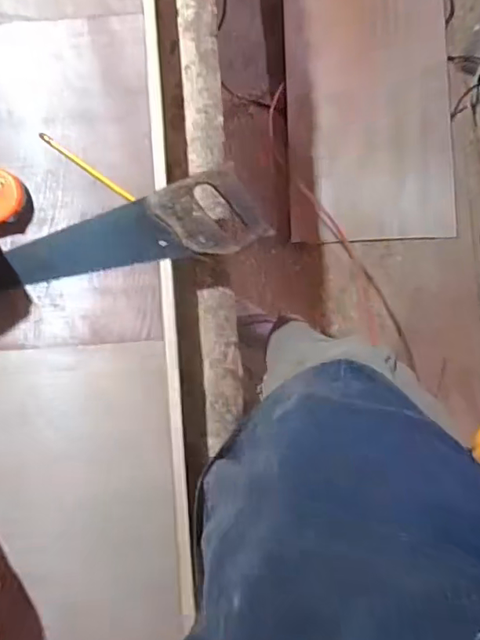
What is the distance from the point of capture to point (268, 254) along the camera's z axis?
1484mm

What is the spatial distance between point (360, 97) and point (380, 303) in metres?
0.56

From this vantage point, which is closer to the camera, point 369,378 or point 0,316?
point 369,378

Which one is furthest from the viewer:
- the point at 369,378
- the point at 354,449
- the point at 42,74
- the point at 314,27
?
the point at 314,27

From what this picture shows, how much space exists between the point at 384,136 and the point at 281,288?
0.50 meters

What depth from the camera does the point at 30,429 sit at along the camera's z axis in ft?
2.21

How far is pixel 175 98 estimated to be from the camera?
0.73 m

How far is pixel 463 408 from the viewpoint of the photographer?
144.6 cm

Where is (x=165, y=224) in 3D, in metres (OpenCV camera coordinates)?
(-0.094, -0.120, 0.645)

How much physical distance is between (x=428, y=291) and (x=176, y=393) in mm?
1003

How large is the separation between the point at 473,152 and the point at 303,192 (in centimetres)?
46.3

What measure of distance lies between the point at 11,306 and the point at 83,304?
90mm

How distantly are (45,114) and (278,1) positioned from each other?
1.11m

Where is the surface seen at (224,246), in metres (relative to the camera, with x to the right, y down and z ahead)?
(-0.021, -0.091, 0.646)

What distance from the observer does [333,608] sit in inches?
11.86

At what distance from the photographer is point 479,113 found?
146.6cm

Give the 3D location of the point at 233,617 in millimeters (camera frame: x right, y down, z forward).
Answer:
(-7, 201, 389)

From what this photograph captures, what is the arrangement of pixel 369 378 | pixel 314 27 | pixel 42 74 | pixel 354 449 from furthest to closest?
pixel 314 27
pixel 42 74
pixel 369 378
pixel 354 449

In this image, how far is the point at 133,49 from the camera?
0.64m

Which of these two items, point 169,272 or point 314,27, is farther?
point 314,27

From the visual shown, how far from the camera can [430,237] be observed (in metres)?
1.48

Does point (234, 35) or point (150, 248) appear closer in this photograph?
point (150, 248)

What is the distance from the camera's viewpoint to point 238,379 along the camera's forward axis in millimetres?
757
